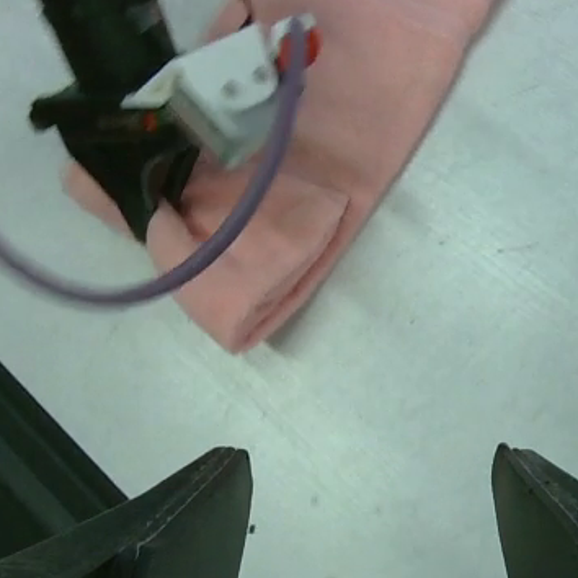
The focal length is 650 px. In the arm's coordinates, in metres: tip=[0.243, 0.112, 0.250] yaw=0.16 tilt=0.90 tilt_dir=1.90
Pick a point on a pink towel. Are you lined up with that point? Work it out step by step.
Pink towel: pixel (395, 36)
Spot straight below the gripper: (449, 405)
Offset right in the image ≈ -0.034 m
Offset up in the image ≈ 0.234 m
Image right, in the arm's axes = (cos(yaw), sin(yaw)) = (cos(0.16), sin(0.16)) = (0.987, 0.159)
Image up, in the arm's axes = (-sin(yaw), cos(yaw)) = (-0.159, 0.987)
Move = offset right · image right + offset up · image up = -0.034 · (0.987, 0.159) + 0.234 · (-0.159, 0.987) = (-0.071, 0.226) m
New position = tip + move = (0.243, 0.112) + (-0.071, 0.226) = (0.172, 0.338) m
Length of the move = √((-0.071)² + 0.226²) = 0.237 m
Lined up (within 0.02 m)? 0.237 ≥ 0.02, so no
